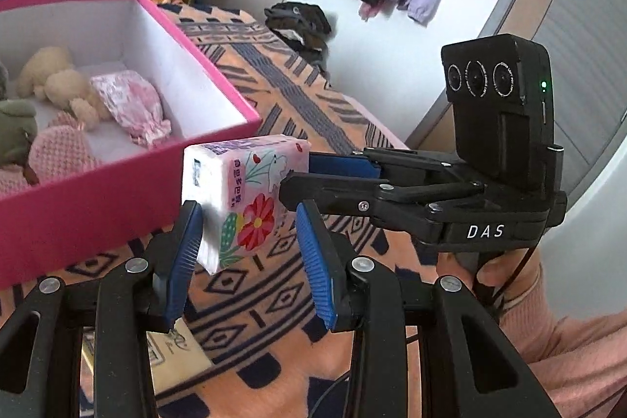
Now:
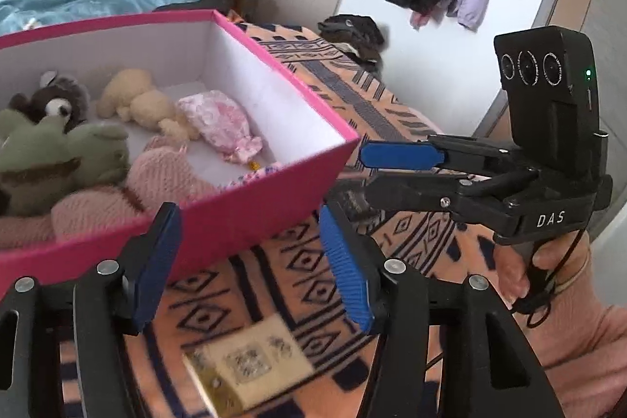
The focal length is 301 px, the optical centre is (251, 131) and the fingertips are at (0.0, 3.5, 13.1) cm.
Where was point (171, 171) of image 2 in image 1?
[65, 147]
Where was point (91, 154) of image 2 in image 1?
out of view
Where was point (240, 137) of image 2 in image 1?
[149, 119]
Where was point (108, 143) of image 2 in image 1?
[15, 121]
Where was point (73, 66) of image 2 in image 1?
out of view
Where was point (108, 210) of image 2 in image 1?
[6, 186]
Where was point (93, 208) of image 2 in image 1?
out of view
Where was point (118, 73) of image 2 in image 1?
[37, 52]
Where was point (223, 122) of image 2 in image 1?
[133, 102]
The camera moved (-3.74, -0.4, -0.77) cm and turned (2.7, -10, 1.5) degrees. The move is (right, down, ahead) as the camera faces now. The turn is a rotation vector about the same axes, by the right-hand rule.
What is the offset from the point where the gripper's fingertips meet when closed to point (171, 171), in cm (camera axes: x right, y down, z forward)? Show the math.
Match in image 1: (65, 147)
Lens distortion: too large to triangulate
Estimated depth: about 20.5 cm
Right of the camera: about -5.6 cm
Down from the camera: about 2.8 cm
Offset = (right, down, depth) - fingertips = (-5.6, 2.8, 20.5) - (0.0, 3.5, 13.1) = (-5.6, -0.7, 7.4) cm
Between the fingers? no
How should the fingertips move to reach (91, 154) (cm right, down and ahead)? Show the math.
Match in image 1: out of view, so can't triangulate
Estimated depth: about 20.4 cm
Right of the camera: about -12.1 cm
Down from the camera: about 1.7 cm
Offset = (right, down, depth) - fingertips = (-12.1, 1.7, 20.4) - (0.0, 3.5, 13.1) = (-12.1, -1.8, 7.3) cm
Between the fingers? no
